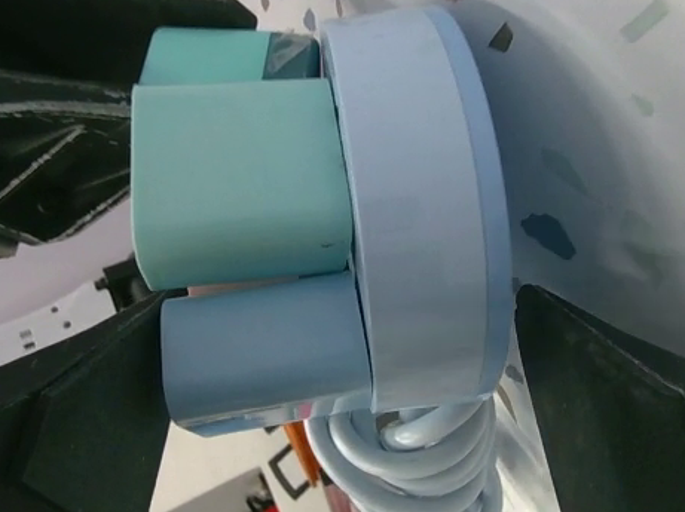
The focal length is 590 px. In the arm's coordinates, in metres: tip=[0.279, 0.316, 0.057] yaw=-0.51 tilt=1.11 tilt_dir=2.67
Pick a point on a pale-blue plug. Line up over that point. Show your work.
Pale-blue plug: pixel (265, 345)
Where the gripper would land: (511, 229)
Offset right in the image ~ 0.018 m (measured parallel to the ground, though from here the point appears left of the landing spot)
Offset up in the image ~ 0.029 m (measured parallel to the ground, though from here the point appears below the landing spot)
Image right, in the arm's axes = (cos(yaw), sin(yaw)) = (cos(-0.51), sin(-0.51)) = (0.873, -0.488)
Image up, in the arm's axes = (-sin(yaw), cos(yaw)) = (0.488, 0.873)
Move = offset right * image right + offset up * image up = 0.018 * (0.873, -0.488) + 0.029 * (0.488, 0.873) = (0.030, 0.017) m
Goal = tip + move = (0.279, 0.316) + (0.030, 0.017) = (0.309, 0.333) m
Length of the move = sqrt(0.030**2 + 0.017**2) = 0.034 m
Lined up already (within 0.02 m)? 0.034 >= 0.02, so no
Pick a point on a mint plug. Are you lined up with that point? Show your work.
Mint plug: pixel (235, 181)
Where the gripper would land: (511, 229)
Offset right in the image ~ -0.005 m
Offset up in the image ~ 0.050 m
Image right, in the arm's axes = (cos(yaw), sin(yaw)) = (cos(-0.51), sin(-0.51)) = (0.873, -0.488)
Image up, in the arm's axes = (-sin(yaw), cos(yaw)) = (0.488, 0.873)
Move = offset right * image right + offset up * image up = -0.005 * (0.873, -0.488) + 0.050 * (0.488, 0.873) = (0.020, 0.046) m
Goal = tip + move = (0.279, 0.316) + (0.020, 0.046) = (0.299, 0.362) m
Length of the move = sqrt(0.020**2 + 0.046**2) = 0.050 m
Lined up (within 0.02 m)? 0.050 >= 0.02, so no
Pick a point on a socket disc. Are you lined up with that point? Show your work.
Socket disc: pixel (421, 204)
Where the gripper would land: (511, 229)
Offset right in the image ~ 0.017 m (measured parallel to the ground, though from here the point appears left of the landing spot)
Offset up in the image ~ 0.052 m
Image right, in the arm's axes = (cos(yaw), sin(yaw)) = (cos(-0.51), sin(-0.51)) = (0.873, -0.488)
Image up, in the arm's axes = (-sin(yaw), cos(yaw)) = (0.488, 0.873)
Move = offset right * image right + offset up * image up = 0.017 * (0.873, -0.488) + 0.052 * (0.488, 0.873) = (0.040, 0.037) m
Goal = tip + move = (0.279, 0.316) + (0.040, 0.037) = (0.319, 0.353) m
Length of the move = sqrt(0.040**2 + 0.037**2) = 0.054 m
Lined up (within 0.02 m)? 0.054 >= 0.02, so no
